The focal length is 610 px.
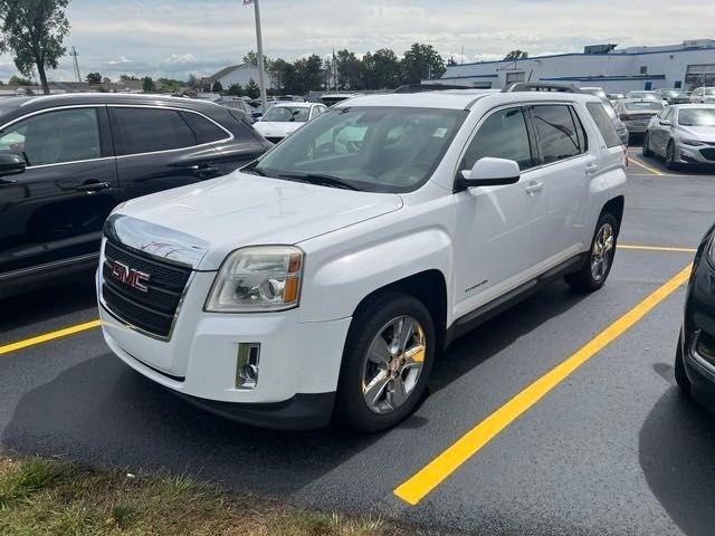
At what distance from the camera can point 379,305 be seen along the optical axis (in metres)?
3.11

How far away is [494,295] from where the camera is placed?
413 centimetres

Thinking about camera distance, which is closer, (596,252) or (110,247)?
(110,247)

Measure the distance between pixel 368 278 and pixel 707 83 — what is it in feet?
212

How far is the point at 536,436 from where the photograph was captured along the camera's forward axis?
11.1ft

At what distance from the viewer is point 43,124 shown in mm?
4836

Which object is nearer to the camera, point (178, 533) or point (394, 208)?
point (178, 533)

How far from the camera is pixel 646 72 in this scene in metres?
63.6

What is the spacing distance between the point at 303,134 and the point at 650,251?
15.8 ft

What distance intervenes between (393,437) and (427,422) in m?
0.26

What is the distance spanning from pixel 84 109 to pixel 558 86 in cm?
450

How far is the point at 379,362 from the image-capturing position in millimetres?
3240

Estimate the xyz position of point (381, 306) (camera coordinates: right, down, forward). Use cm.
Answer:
(12, 20, 311)

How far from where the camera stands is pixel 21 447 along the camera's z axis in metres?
3.23

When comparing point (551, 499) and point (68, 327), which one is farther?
point (68, 327)

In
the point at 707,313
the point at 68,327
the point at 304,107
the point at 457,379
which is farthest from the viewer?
the point at 304,107

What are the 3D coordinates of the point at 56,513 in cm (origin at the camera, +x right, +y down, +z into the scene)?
(-131, 107, 264)

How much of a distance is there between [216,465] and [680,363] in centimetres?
276

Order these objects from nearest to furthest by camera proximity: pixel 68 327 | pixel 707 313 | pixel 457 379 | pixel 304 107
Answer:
pixel 707 313 → pixel 457 379 → pixel 68 327 → pixel 304 107

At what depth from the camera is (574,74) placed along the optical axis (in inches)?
2544

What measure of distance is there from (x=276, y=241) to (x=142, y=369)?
1.06 meters

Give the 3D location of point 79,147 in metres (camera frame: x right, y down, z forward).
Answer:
(-2.31, -1.00, 5.04)

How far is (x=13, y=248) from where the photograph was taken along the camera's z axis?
460 centimetres
